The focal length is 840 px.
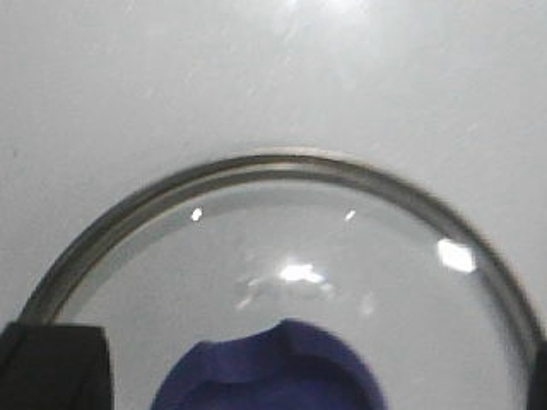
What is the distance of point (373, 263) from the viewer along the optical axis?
0.888 feet

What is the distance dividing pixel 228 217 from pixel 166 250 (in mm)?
22

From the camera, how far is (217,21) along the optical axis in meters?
0.290

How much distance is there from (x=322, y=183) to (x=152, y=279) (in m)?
0.063

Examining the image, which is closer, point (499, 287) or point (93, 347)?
point (93, 347)

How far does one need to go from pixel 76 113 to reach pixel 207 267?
0.069 metres

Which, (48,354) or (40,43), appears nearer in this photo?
(48,354)

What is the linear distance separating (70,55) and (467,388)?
171 mm

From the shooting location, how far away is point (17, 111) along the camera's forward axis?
287mm

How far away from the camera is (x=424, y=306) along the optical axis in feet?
0.875

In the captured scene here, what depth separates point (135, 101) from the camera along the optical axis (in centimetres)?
28.6

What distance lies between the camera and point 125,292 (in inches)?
10.76

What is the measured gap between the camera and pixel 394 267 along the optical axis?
0.885 ft

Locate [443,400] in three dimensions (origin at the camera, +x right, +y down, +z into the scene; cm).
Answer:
(5.3, 6.1, 26.0)

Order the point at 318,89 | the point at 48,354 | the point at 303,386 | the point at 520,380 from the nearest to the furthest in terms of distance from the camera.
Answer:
the point at 48,354
the point at 303,386
the point at 520,380
the point at 318,89

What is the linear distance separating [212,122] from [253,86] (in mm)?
19

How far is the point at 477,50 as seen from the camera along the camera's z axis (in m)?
0.283

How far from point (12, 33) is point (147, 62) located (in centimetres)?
4.7

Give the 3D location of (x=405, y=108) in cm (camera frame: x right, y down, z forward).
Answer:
(4.5, -3.3, 28.1)

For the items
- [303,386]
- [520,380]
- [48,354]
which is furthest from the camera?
[520,380]

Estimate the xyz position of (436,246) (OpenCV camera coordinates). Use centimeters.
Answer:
(5.3, 1.4, 27.0)

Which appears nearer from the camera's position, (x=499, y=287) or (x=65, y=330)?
(x=65, y=330)

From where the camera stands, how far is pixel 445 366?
26.2 centimetres
